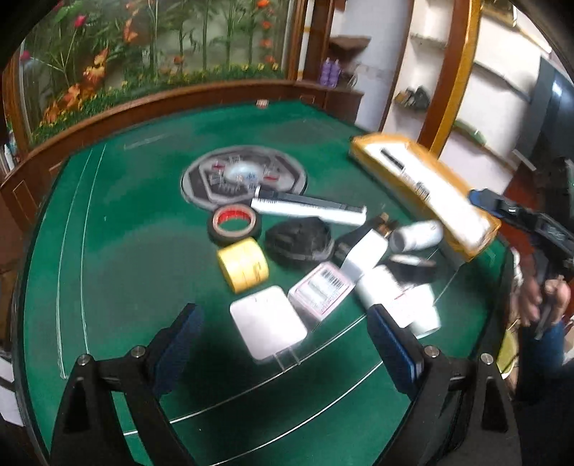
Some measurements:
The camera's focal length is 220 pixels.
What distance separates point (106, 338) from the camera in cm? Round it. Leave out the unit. 14
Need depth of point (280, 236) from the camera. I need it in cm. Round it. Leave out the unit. 20
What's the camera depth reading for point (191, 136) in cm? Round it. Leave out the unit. 41
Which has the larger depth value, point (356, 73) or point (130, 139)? point (356, 73)
